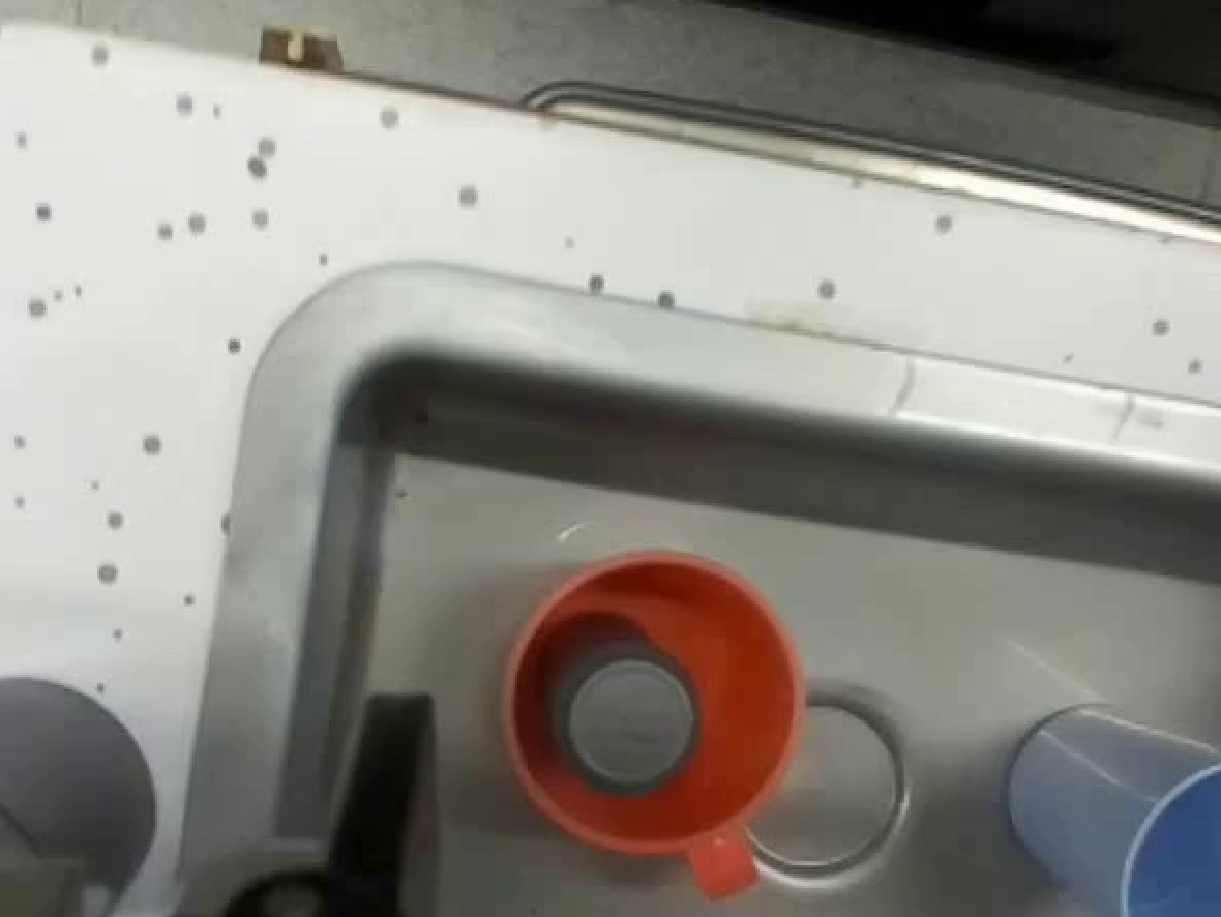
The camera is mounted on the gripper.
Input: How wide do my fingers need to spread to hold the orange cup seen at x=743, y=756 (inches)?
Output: 2.3
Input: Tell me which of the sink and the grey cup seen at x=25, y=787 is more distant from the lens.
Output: sink
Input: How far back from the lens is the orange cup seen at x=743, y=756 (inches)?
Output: 11.0
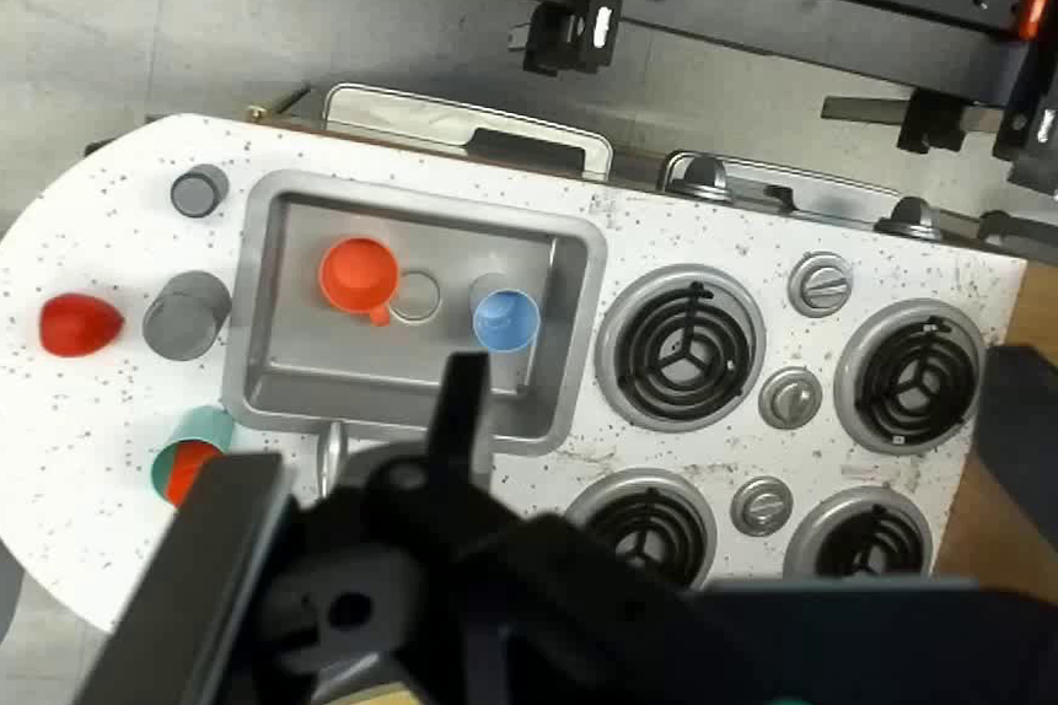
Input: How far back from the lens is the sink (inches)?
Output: 26.6
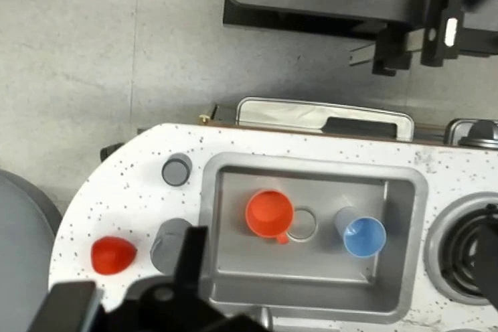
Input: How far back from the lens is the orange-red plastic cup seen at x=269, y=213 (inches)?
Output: 22.5
